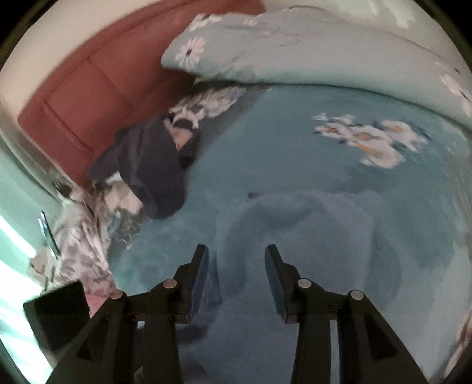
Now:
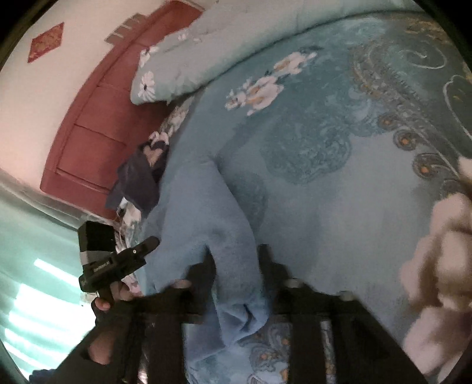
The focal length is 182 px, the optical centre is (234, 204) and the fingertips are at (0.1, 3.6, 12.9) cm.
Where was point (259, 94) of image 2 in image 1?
[373, 146]
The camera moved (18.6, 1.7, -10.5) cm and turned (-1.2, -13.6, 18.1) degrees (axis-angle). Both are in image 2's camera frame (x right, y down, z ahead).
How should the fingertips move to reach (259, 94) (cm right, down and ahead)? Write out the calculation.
In image 1: (373, 146)
Lens distortion: too large to triangulate
Depth by eye: about 26.7 cm
Right of the camera: about 4.2 cm
Down from the camera: about -18.6 cm
Offset = (right, down, depth) - fingertips = (4.2, -18.6, 26.7) - (0.1, 3.6, 12.9) = (4.1, -22.2, 13.8) cm
Is that point where the fingertips would close? no
